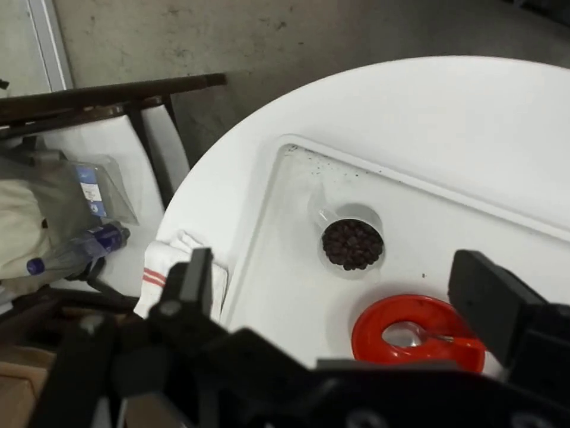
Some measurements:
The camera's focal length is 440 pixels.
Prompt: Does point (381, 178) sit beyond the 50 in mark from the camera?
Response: nope

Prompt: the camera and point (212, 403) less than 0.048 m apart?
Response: nope

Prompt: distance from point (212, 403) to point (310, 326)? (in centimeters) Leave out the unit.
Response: 62.5

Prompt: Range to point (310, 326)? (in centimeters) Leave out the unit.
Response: 70.4

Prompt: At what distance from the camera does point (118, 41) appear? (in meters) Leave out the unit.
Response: 1.506

